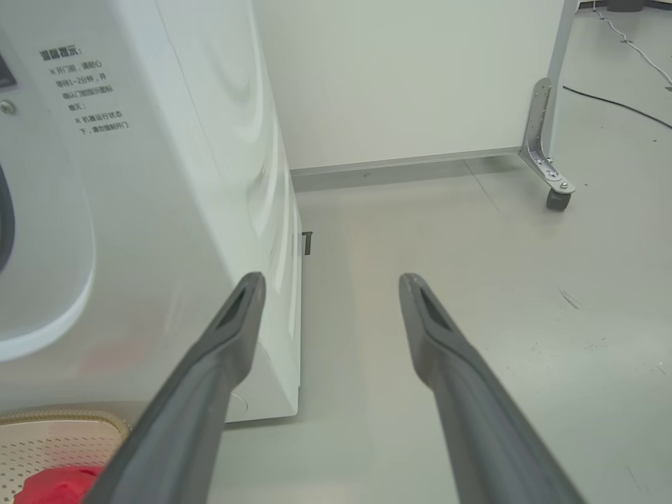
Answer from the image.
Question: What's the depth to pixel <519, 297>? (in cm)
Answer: 58.6

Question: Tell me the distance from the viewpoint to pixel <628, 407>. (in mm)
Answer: 428

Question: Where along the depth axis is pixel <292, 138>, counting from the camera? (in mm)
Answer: 787

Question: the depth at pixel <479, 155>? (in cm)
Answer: 83.0

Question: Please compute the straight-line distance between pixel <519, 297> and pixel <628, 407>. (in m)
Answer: 0.210

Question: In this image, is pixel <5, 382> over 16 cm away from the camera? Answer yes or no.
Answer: Yes.

